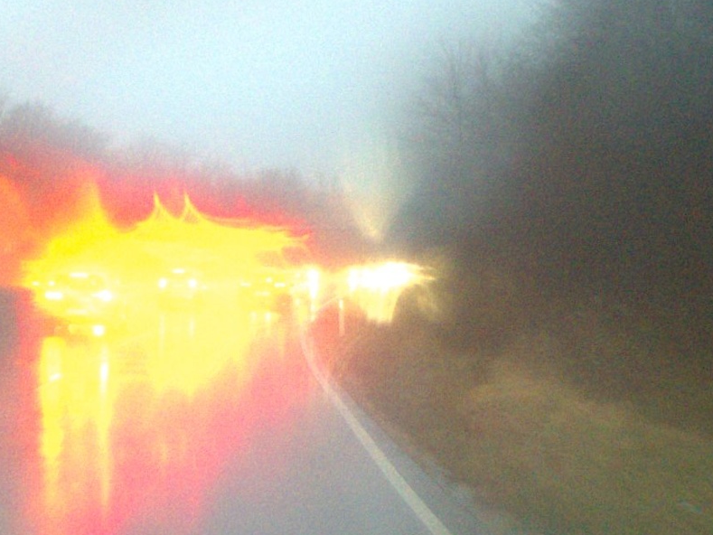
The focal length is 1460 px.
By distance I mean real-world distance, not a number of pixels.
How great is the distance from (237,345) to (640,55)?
22.6 metres

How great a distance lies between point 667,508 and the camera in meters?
10.5

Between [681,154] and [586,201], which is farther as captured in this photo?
[586,201]

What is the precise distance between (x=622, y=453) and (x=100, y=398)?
22.7m

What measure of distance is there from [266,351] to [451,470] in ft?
113

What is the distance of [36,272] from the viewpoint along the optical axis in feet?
242

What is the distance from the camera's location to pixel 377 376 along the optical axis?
2441cm

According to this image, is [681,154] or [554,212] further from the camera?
[554,212]

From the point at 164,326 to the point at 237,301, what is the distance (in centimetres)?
1253

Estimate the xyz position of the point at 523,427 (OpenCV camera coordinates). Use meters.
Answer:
(1.75, 1.61, 15.50)

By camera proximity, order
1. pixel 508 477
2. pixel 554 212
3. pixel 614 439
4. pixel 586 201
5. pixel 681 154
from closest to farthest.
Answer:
pixel 508 477, pixel 614 439, pixel 681 154, pixel 586 201, pixel 554 212

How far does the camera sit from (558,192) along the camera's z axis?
32.6 meters

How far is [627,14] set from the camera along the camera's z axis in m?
26.2

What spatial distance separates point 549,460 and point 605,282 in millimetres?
14904

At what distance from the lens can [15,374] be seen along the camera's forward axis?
7347 cm

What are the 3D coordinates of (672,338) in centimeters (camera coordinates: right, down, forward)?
(486, 105, 2290)

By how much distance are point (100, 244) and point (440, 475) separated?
208 ft

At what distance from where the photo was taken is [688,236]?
2090 centimetres

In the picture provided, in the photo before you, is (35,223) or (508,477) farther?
(35,223)

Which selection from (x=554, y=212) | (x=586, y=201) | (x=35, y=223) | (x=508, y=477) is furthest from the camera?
(x=35, y=223)

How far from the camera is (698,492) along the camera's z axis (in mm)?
11523

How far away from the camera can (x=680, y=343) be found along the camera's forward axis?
75.0 feet

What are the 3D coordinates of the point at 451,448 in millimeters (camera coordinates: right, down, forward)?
(912, 1662, 14151)
